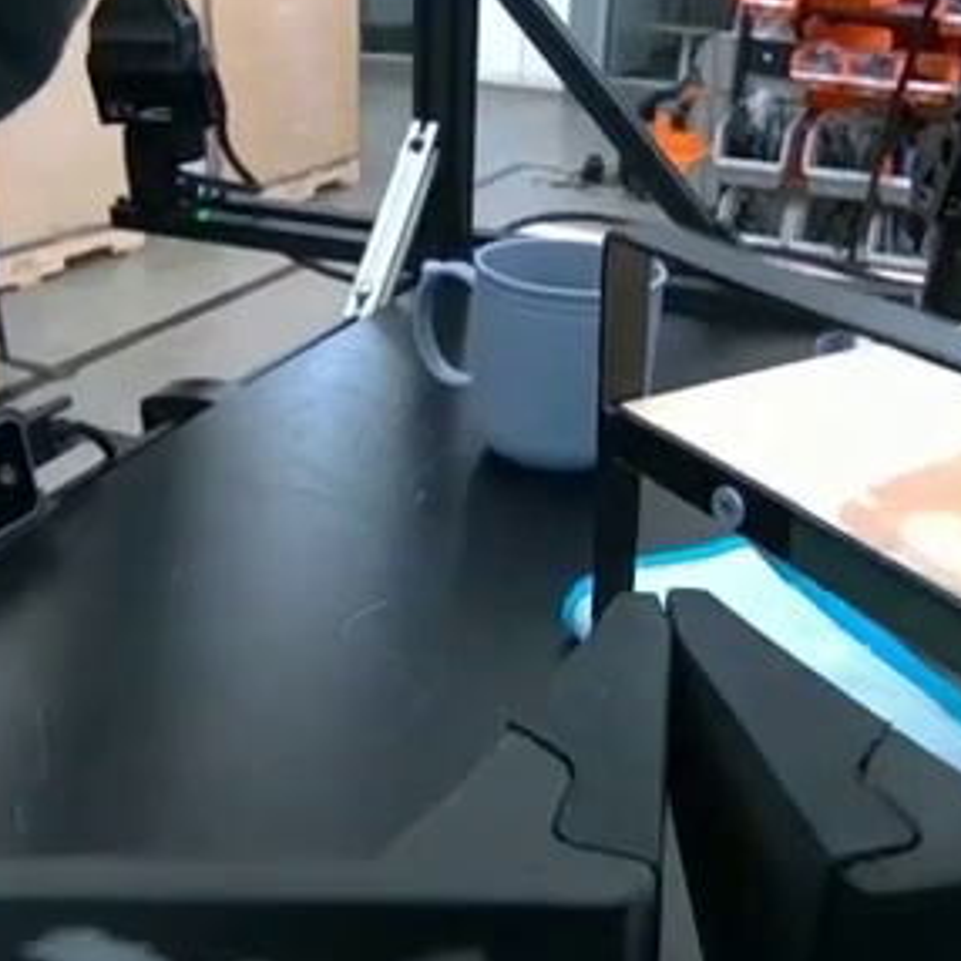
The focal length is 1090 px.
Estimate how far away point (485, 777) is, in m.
0.067
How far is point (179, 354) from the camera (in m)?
2.836
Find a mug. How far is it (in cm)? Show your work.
Location: (529, 374)
Edge pixels: (507, 240), (507, 458)
Size in the image = 458 - 240 = 218 px
True size ≈ 10.3 cm
Depth = focal length · true size / size in the image = 1090 · 10.3 / 218 = 51.5 cm
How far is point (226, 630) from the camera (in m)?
0.379
